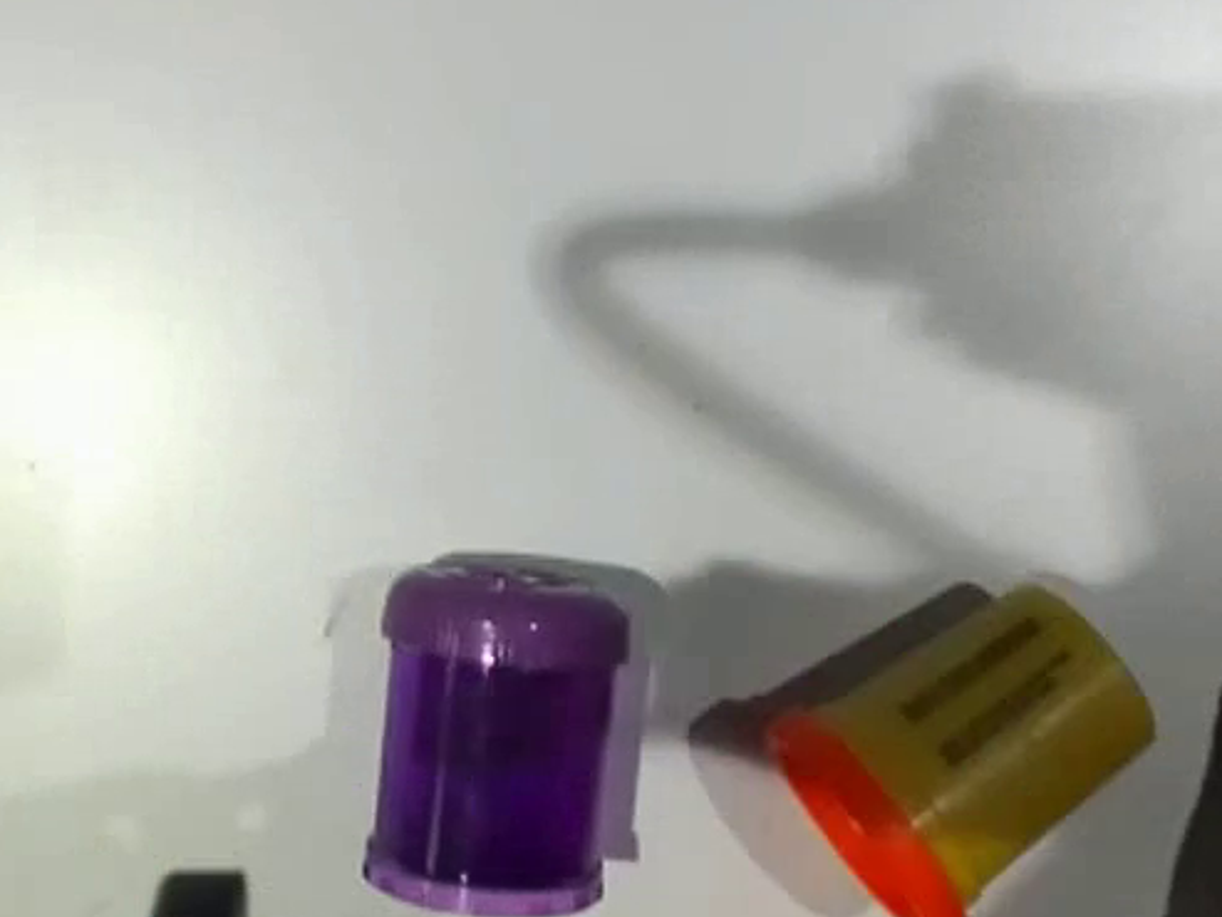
how wide would u say the purple container seen at column 506, row 635 is
(1) 42 millimetres
(2) 62 millimetres
Answer:
(1)
how long is the purple container seen at column 506, row 635 actually, not in the image
(1) 123 millimetres
(2) 33 millimetres
(3) 63 millimetres
Answer:
(3)
